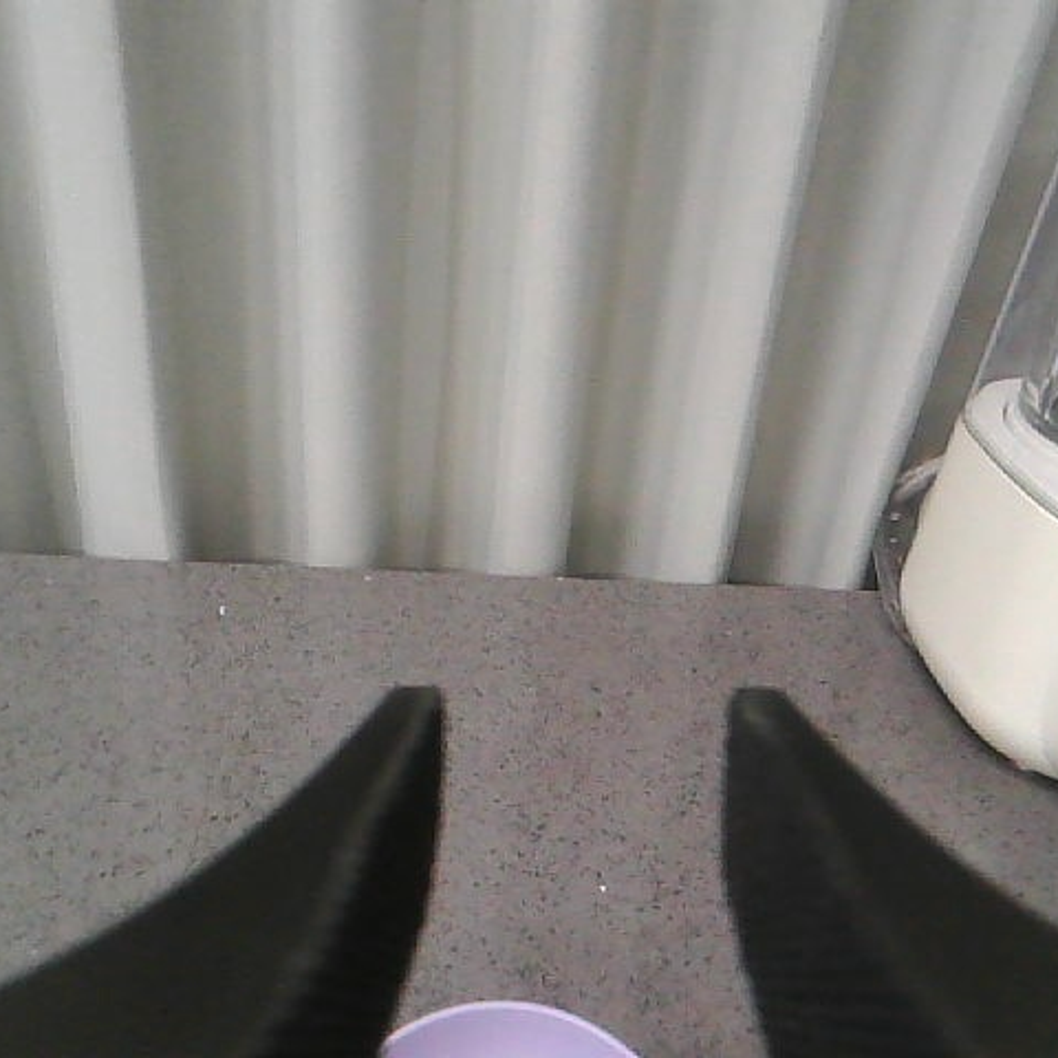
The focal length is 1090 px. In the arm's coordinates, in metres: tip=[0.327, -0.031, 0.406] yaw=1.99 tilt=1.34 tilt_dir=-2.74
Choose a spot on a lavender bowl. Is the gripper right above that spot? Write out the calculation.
Lavender bowl: pixel (490, 1023)
Where the gripper would land: below the picture
Error right in the picture: about -0.003 m
Error up in the picture: about 0.145 m
Picture right, in the arm's axes = (cos(yaw), sin(yaw)) = (cos(1.99), sin(1.99)) = (-0.407, 0.913)
Picture up, in the arm's axes = (-sin(yaw), cos(yaw)) = (-0.913, -0.407)
Move = error right * picture right + error up * picture up = -0.003 * (-0.407, 0.913) + 0.145 * (-0.913, -0.407) = (-0.131, -0.062) m
New position = tip + move = (0.327, -0.031) + (-0.131, -0.062) = (0.196, -0.093) m
Length of the move = sqrt((-0.131)^2 + (-0.062)^2) = 0.145 m
Lined up (within 0.02 m)? 0.145 >= 0.02, so no
